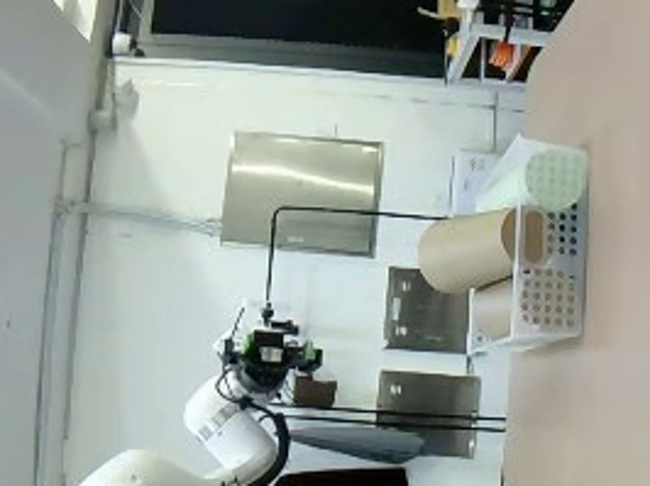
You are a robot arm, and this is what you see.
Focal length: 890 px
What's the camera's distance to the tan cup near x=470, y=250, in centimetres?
95.2 cm.

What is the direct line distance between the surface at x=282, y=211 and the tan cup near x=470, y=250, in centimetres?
345.0 cm.

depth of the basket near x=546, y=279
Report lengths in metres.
0.810 m.

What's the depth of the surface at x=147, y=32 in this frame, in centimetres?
461.4 cm.

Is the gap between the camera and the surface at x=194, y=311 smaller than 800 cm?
Yes.

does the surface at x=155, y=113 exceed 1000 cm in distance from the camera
No.

